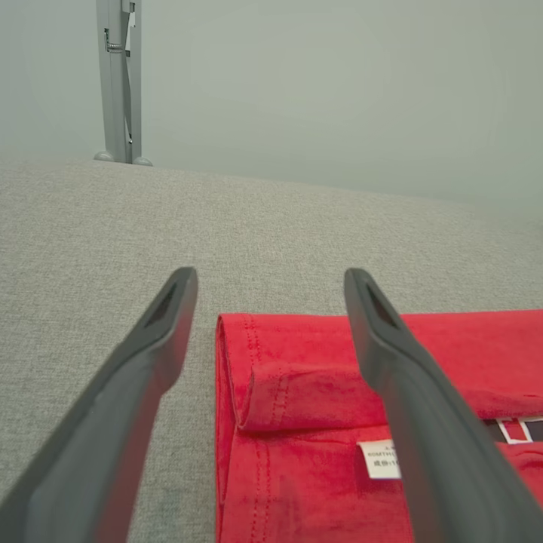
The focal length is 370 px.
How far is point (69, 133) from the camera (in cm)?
63.0
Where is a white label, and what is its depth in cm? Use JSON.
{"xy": [376, 449], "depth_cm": 15.0}
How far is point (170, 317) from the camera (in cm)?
8.1
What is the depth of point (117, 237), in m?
0.272
